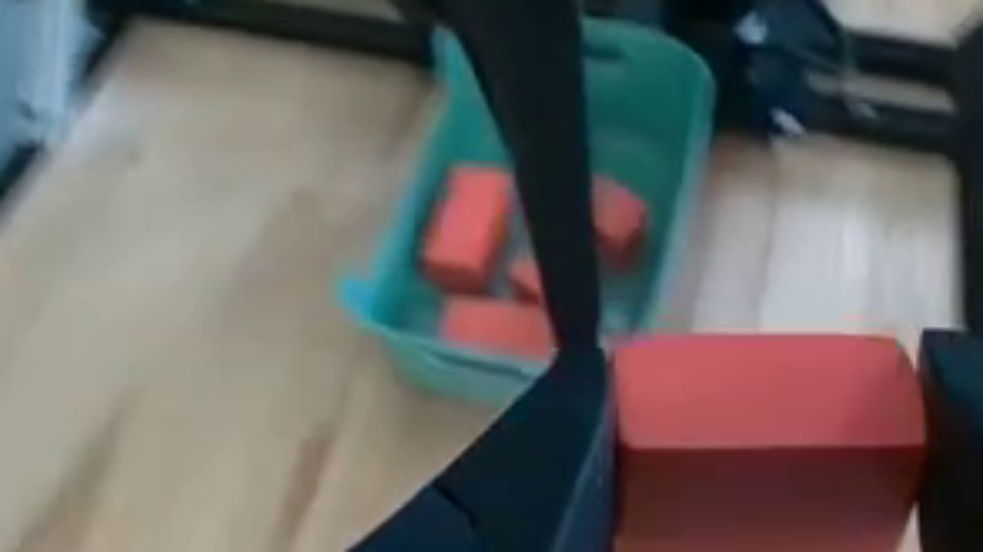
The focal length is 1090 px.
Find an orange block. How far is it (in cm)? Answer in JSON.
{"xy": [469, 232], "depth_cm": 55.2}
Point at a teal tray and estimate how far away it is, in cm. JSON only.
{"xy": [646, 78], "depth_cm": 59.4}
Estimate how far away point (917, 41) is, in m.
0.670
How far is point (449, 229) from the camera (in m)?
0.554
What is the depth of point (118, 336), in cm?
54.8
